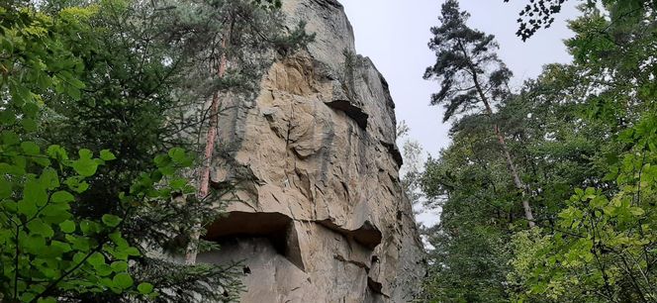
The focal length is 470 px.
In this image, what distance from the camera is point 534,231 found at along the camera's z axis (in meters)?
11.1

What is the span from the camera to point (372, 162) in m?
14.7

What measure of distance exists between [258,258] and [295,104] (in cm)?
430

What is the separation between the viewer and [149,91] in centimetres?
451

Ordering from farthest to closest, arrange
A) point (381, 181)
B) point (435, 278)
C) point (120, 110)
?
point (381, 181)
point (435, 278)
point (120, 110)

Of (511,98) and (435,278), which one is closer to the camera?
(435,278)

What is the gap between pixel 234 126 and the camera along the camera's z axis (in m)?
11.8

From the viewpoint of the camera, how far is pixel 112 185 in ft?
13.0

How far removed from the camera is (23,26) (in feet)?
6.70

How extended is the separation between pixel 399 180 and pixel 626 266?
13.9 meters

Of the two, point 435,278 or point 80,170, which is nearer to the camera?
point 80,170

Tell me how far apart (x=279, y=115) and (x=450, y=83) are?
8.98m

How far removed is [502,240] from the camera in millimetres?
14281

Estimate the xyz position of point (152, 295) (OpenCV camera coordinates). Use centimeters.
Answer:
(-70, 58, 188)

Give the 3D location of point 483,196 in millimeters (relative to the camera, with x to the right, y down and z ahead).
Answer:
(1069, 311, 3232)

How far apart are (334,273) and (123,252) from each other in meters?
11.1

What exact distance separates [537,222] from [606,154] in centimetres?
79

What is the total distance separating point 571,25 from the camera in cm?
1722

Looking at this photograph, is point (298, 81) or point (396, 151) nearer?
point (298, 81)

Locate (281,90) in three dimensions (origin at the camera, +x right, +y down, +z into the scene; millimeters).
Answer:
(-1321, -1711, 13156)

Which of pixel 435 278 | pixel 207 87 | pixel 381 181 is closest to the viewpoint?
pixel 207 87

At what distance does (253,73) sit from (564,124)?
49.8 ft

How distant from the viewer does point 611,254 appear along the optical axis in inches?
139
